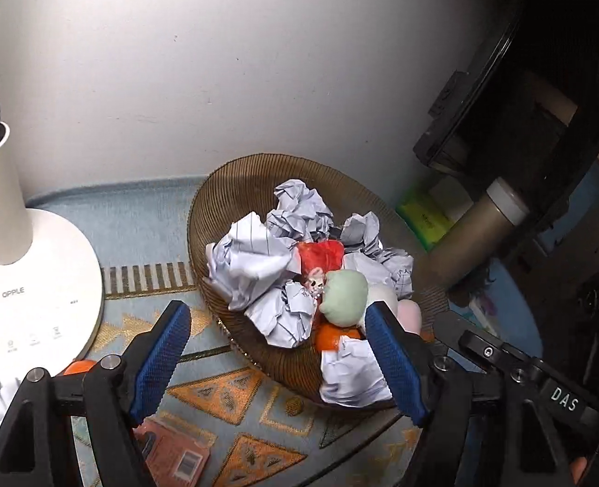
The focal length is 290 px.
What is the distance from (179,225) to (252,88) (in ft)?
0.504

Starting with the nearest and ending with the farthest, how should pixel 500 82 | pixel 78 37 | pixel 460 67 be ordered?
pixel 78 37 → pixel 500 82 → pixel 460 67

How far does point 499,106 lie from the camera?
0.756 feet

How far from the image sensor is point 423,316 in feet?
0.916

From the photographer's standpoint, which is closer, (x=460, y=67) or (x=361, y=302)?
(x=361, y=302)

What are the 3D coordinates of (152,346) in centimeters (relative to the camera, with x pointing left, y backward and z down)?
(4.7, -7.9, 3.4)

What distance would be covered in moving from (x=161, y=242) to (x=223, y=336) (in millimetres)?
108

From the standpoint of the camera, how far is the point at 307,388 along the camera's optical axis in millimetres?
195

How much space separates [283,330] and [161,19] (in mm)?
252

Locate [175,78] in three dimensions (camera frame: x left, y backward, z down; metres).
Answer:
(0.100, -0.192, -0.137)

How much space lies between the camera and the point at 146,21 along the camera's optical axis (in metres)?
0.140

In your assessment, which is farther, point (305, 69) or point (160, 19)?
point (305, 69)

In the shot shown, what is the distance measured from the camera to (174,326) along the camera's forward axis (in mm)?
93

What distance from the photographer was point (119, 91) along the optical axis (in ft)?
0.569

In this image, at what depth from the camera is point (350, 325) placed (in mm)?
225

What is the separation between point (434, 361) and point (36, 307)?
0.780ft

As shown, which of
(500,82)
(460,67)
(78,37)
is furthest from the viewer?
(460,67)

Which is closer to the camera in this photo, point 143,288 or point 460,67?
point 143,288

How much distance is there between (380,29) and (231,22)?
16.1 cm

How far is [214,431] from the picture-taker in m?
0.167

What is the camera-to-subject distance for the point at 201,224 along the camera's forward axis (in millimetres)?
214

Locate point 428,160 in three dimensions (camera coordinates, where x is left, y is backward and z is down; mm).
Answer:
(-138, -272, -85)
